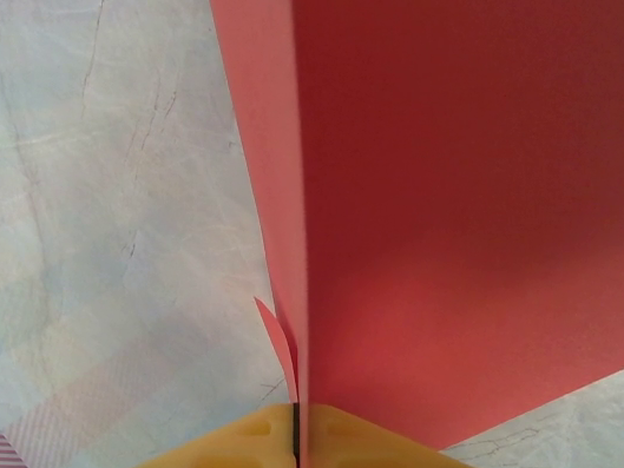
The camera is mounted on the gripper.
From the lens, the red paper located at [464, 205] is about 97 millimetres away.
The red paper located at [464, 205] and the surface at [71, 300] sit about 224 millimetres from each other.
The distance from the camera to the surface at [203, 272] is 167 millimetres.
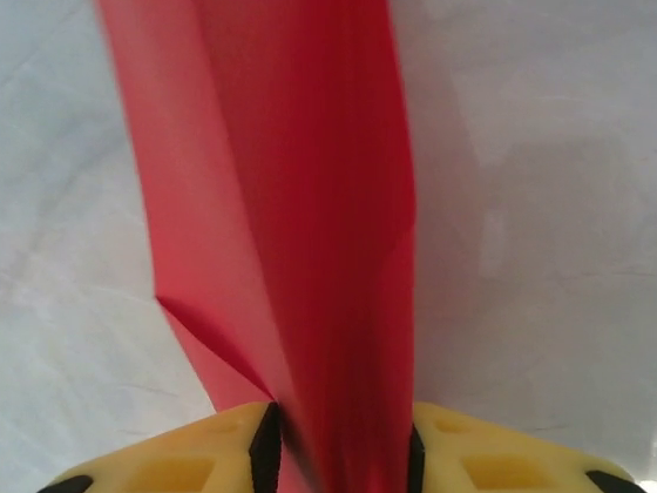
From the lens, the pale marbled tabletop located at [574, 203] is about 96 millimetres away.
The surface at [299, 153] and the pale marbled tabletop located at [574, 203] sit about 60 millimetres from each other.
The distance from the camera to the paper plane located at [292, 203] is 106 millimetres.
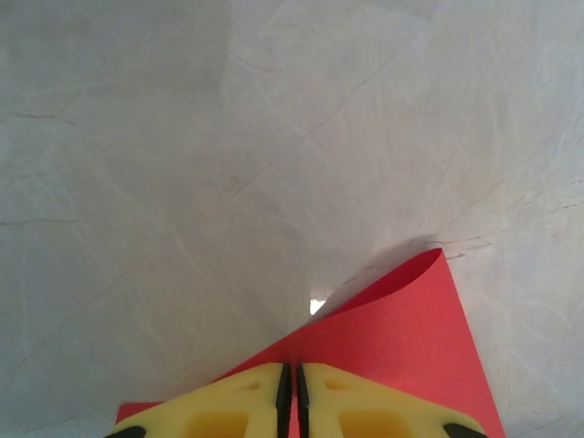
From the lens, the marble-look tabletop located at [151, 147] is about 64 millimetres away.
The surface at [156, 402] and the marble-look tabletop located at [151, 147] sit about 53 millimetres from each other.
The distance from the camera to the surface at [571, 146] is 96 millimetres.
